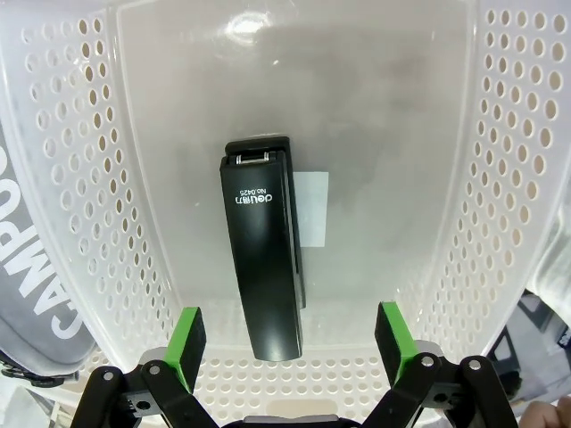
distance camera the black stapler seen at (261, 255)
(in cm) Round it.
15
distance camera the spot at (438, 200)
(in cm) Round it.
18
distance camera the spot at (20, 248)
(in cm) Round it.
16
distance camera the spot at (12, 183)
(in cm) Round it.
15
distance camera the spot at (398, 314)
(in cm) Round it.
12
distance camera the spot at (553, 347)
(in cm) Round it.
107
